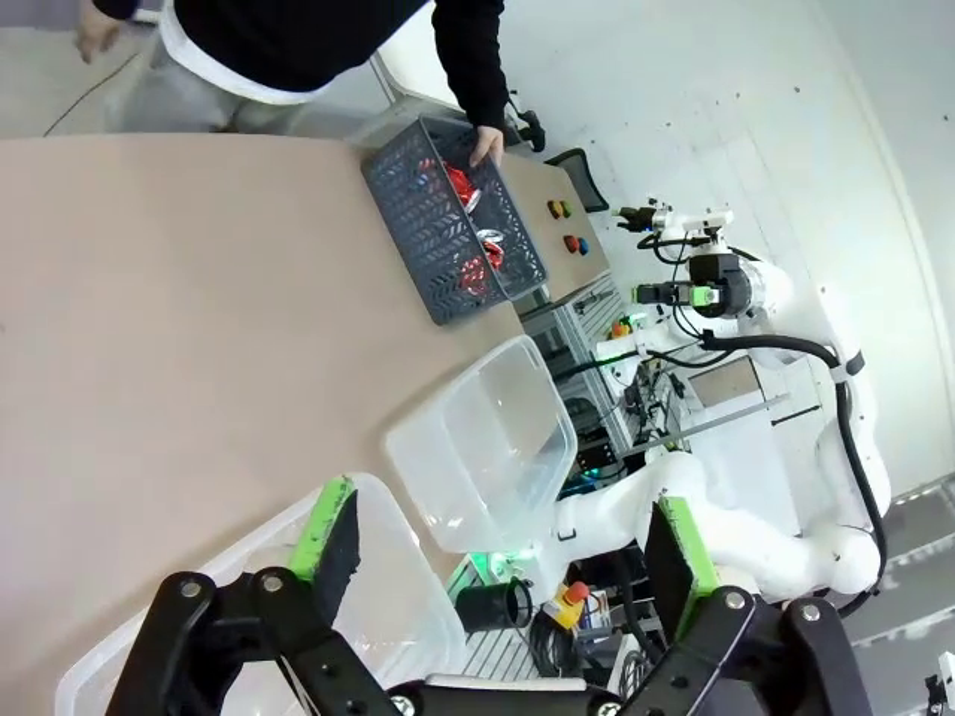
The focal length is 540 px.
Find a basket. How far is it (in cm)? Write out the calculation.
Location: (433, 230)
Edges: (408, 126), (493, 304)
Apparent size = √((493 - 408)² + (304 - 126)²) = 197 px
True size ≈ 28.6 cm
Distance from the camera = focal length · true size / apparent size = 540 · 28.6 / 197 = 78.4 cm
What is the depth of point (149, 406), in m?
0.392
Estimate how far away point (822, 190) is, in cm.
290.1
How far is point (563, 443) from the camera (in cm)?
104.0
